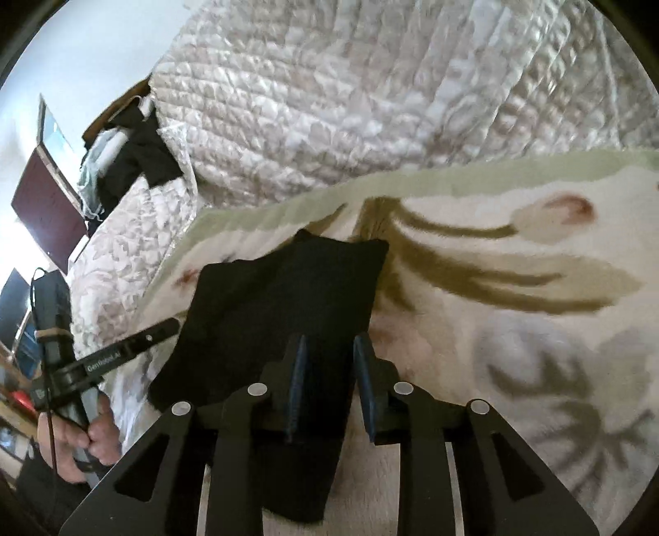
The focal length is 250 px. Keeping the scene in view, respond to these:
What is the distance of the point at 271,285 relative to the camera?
0.684 ft

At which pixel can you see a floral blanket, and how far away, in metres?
(515, 289), 0.140 metres

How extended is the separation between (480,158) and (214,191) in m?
0.484

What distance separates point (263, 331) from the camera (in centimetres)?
18.1

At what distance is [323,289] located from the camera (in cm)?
17.9

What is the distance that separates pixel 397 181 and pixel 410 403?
26.4 cm

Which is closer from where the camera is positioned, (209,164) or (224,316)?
(224,316)

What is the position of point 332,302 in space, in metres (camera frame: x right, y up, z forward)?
(0.003, -0.017, 0.168)

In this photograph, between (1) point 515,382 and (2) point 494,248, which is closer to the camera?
(1) point 515,382

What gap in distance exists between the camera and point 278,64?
28.0cm

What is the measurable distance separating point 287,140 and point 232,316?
0.940 ft

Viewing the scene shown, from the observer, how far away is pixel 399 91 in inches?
10.00

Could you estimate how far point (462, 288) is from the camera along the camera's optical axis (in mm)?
163

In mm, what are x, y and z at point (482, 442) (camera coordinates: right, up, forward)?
(44, -47, 51)

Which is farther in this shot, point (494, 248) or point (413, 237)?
point (413, 237)

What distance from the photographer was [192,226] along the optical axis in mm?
450

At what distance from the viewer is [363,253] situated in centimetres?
19.4

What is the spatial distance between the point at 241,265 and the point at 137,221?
0.326 meters
